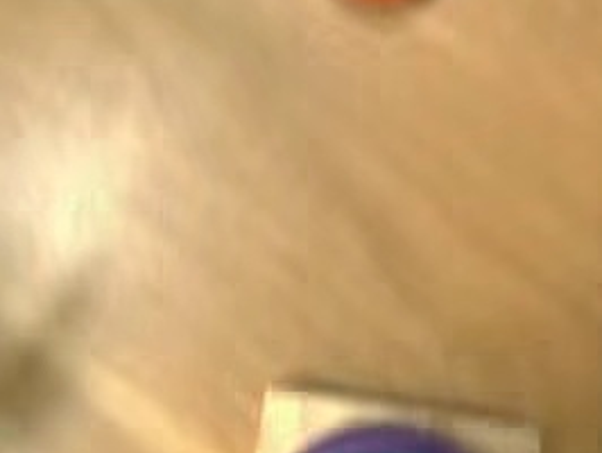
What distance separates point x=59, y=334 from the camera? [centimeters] 30.6
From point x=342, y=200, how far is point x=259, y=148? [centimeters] 3.4
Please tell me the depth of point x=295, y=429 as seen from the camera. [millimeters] 278
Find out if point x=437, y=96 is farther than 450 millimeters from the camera no
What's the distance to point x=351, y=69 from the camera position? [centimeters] 29.7
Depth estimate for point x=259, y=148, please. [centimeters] 30.0
